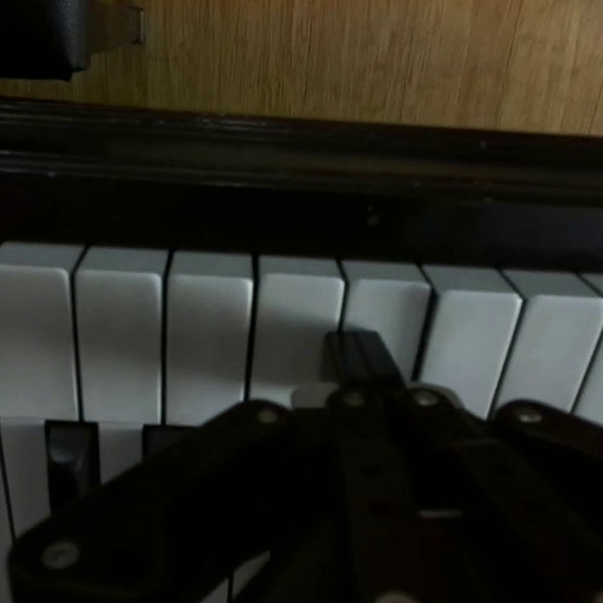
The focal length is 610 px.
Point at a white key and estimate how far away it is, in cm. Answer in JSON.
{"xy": [476, 304], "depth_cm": 16.1}
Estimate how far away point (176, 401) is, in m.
0.175
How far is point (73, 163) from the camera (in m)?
0.166
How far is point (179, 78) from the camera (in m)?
0.828
